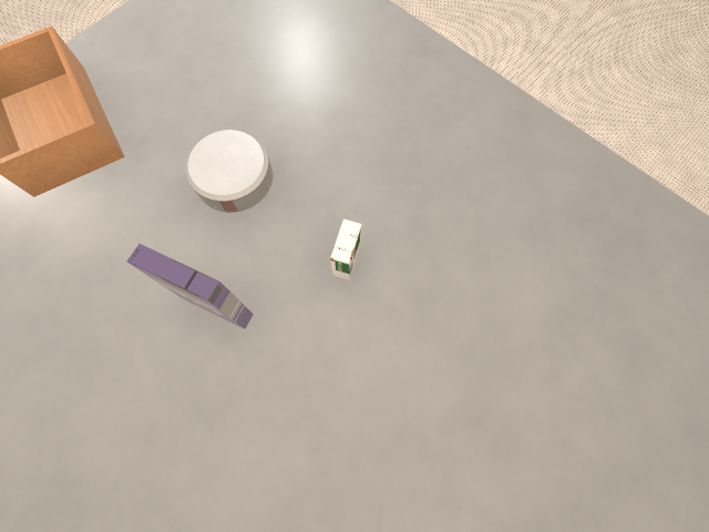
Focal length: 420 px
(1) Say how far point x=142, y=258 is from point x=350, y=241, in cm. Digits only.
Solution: 17.1
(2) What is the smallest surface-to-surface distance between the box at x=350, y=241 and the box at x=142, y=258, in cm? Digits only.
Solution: 8.7
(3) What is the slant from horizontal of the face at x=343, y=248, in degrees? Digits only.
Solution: 0
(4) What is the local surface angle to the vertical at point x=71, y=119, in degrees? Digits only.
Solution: 90
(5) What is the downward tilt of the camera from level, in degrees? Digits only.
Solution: 71
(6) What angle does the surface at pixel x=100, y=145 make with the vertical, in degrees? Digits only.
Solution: 0
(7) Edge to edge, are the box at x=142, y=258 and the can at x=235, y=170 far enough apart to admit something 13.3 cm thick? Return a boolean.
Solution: False
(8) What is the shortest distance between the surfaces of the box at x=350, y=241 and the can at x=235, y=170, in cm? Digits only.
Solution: 9.8
